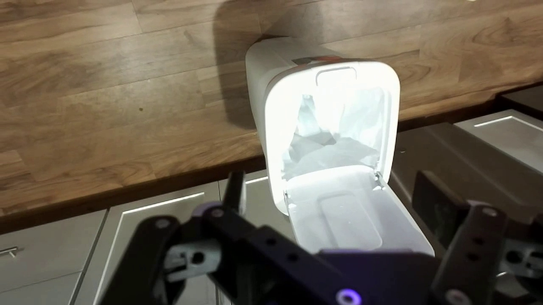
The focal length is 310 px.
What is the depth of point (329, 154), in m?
0.913
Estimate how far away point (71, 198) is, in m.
1.293
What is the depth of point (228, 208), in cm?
11.8
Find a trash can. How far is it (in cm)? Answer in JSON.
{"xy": [332, 187], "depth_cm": 81.3}
